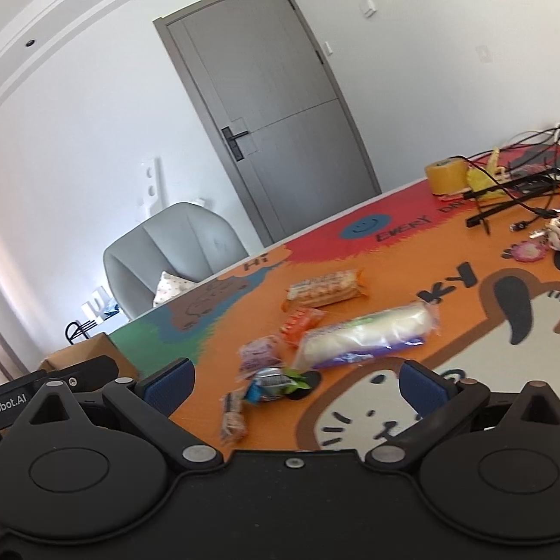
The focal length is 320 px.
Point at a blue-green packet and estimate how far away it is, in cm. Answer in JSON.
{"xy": [275, 381], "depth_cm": 27.0}
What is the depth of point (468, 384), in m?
0.085
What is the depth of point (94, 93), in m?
1.523
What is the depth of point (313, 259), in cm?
52.3
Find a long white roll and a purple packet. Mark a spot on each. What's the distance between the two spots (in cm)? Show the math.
Long white roll: pixel (367, 334), depth ≈ 26.6 cm
Purple packet: pixel (257, 355), depth ≈ 30.8 cm
Offset across the image ≈ 10.2 cm
Depth offset = 30.8 - 26.6 = 4.2 cm
Straight-line distance = √(offset across the image² + depth offset²) = √(10.2² + 4.2²) = 11.0 cm
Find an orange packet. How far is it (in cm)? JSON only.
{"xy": [300, 321], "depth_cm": 34.2}
